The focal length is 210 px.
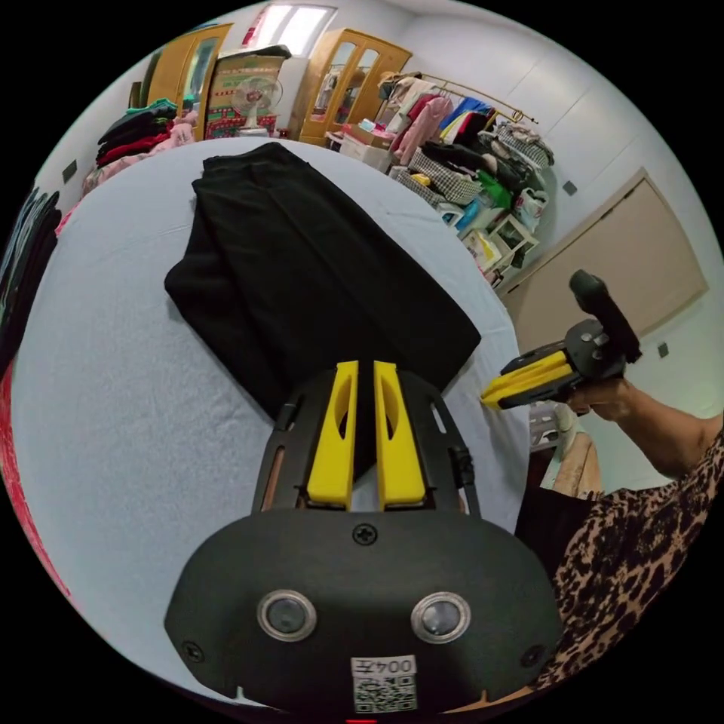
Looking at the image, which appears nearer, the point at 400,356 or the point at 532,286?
the point at 400,356

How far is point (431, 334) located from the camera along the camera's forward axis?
0.243 metres

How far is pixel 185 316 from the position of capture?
0.159 metres

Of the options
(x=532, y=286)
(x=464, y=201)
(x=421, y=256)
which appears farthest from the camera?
(x=532, y=286)

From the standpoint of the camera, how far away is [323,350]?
0.623ft

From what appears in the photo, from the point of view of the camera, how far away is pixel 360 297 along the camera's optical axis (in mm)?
227

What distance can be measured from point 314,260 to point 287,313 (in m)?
0.082

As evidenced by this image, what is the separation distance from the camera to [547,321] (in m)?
1.465

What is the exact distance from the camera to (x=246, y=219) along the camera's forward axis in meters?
0.208

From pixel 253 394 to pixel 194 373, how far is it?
61 millimetres

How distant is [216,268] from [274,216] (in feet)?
0.375

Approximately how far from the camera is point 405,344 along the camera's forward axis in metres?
0.226

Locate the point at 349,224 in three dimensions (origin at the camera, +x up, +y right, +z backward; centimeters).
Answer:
(21.7, -2.5, -27.5)

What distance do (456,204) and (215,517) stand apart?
5.609 feet

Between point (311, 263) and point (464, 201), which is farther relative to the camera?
point (464, 201)

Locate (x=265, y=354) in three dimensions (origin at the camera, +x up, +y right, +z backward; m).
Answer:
(0.013, -0.089, -0.174)

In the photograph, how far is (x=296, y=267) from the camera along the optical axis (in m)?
0.211

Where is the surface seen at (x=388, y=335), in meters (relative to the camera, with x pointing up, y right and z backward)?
(0.036, 0.023, -0.222)

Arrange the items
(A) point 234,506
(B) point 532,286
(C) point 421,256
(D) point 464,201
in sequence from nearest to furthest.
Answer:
(A) point 234,506
(C) point 421,256
(D) point 464,201
(B) point 532,286

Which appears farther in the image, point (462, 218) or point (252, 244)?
point (462, 218)

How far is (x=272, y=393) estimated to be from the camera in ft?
0.549

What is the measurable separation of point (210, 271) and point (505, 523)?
1.596ft

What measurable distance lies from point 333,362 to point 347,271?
0.118 metres
